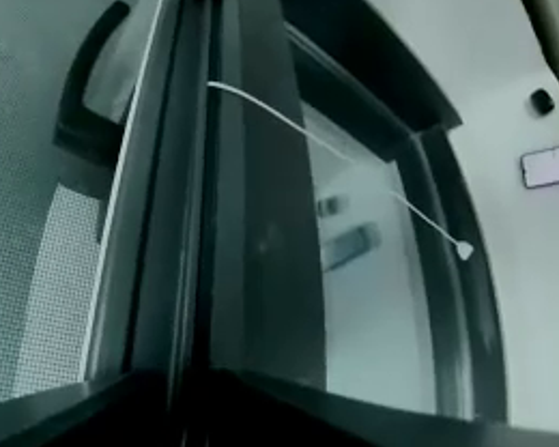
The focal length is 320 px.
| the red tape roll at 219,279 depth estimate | Not in this picture. |
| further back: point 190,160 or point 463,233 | Point 463,233. |
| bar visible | Yes. |
